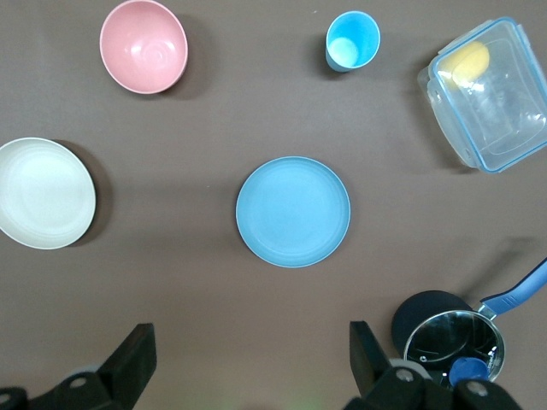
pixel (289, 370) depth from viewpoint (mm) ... 660
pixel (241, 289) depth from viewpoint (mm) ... 629
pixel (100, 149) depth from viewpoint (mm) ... 586
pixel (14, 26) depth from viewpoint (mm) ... 551
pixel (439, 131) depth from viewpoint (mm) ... 571
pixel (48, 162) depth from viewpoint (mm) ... 583
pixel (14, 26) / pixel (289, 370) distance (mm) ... 791
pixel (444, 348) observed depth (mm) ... 583
